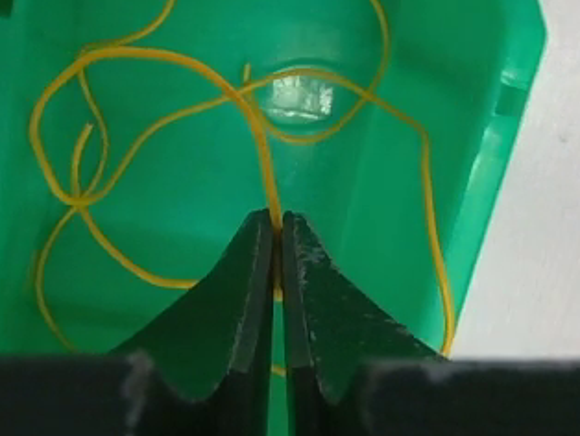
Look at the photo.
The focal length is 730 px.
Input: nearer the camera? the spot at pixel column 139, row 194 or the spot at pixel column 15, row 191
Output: The closer one is the spot at pixel column 15, row 191.
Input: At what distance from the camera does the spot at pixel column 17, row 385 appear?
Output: It's roughly 3.4cm from the lens.
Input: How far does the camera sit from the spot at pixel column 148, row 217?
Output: Its depth is about 24.1cm.
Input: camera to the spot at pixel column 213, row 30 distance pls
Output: Approximately 21.9cm.
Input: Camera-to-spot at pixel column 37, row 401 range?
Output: Roughly 3.3cm from the viewpoint.
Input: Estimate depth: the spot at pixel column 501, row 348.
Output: Around 28.4cm.
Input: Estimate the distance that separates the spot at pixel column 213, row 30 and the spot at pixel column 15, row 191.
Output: roughly 8.2cm
